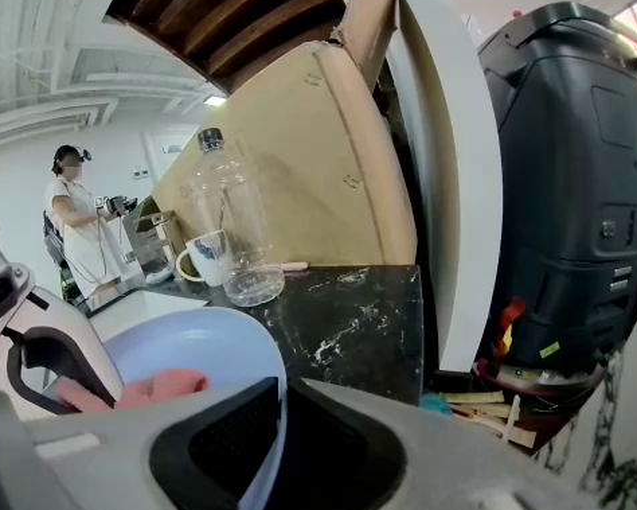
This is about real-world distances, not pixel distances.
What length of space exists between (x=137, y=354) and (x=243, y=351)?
0.120 meters

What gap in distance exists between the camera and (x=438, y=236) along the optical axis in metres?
0.711

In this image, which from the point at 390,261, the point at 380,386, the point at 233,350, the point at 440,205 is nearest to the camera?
the point at 380,386

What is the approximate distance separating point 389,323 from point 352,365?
5.6 centimetres

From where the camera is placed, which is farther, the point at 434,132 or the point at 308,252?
the point at 434,132

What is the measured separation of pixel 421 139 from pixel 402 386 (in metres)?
1.017

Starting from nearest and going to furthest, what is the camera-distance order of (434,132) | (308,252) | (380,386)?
1. (380,386)
2. (308,252)
3. (434,132)

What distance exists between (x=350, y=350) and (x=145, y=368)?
0.192 metres

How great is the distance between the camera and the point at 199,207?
0.216 metres

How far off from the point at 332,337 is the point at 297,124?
0.242 meters

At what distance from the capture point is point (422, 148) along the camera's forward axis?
0.860 meters

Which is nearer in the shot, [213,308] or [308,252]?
[213,308]

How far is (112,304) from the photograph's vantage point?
0.420 metres

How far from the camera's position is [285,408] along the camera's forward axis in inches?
3.51

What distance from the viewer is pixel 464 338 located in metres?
0.489

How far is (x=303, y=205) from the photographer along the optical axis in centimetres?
29.0

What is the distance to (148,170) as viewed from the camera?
2022mm

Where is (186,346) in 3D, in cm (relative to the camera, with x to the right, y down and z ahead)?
(-12.5, 8.6, 15.6)

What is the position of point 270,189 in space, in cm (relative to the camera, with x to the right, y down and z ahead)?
(-6.9, -9.9, 29.3)

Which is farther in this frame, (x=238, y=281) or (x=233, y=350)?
(x=238, y=281)

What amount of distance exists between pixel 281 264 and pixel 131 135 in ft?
10.147

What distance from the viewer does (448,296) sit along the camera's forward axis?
1.789ft

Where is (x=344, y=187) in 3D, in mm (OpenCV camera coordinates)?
(34, -85, 257)
